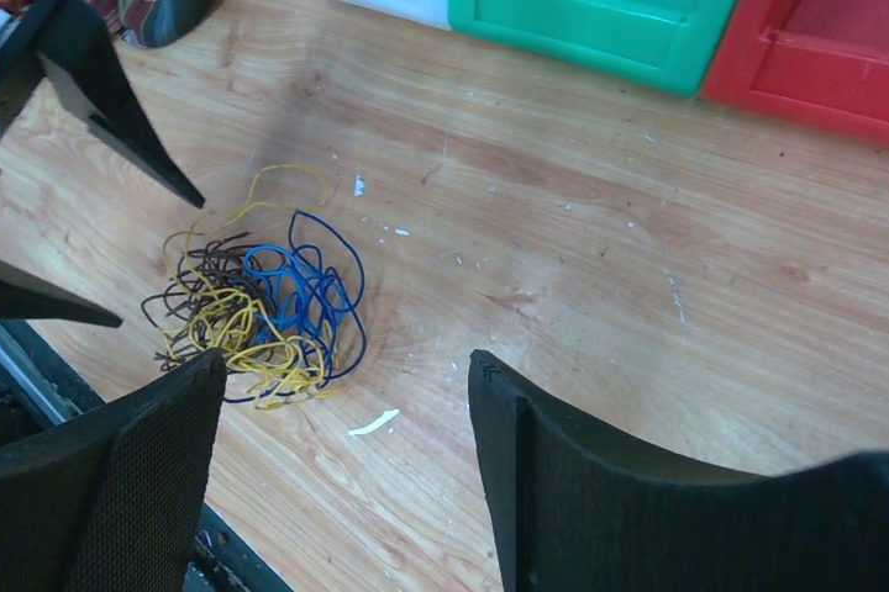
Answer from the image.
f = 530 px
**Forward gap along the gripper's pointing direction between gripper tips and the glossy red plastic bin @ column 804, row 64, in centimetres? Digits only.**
9.5

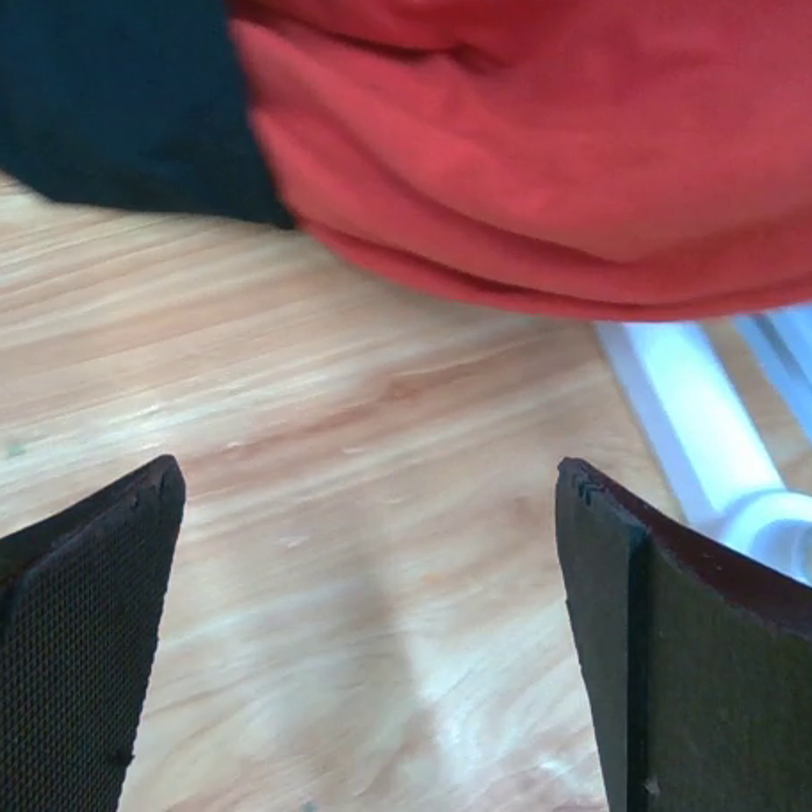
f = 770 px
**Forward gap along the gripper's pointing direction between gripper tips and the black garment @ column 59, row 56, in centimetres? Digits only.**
14.2

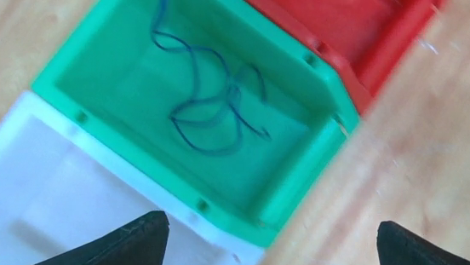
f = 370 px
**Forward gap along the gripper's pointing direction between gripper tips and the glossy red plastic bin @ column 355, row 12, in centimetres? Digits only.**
22.1

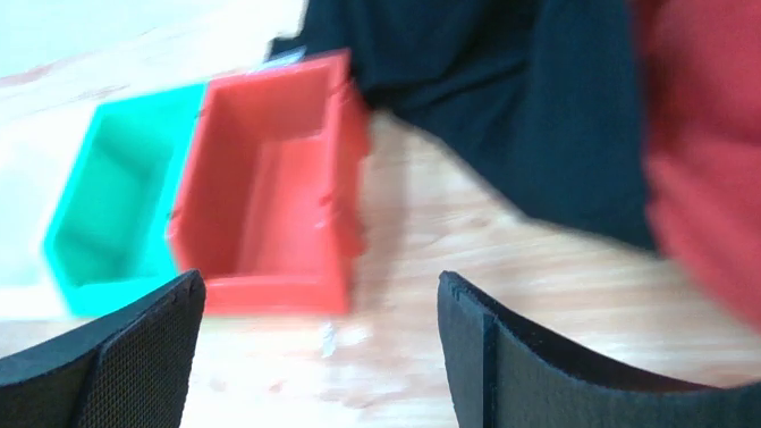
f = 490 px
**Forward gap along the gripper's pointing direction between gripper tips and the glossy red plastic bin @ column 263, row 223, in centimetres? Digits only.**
18.0

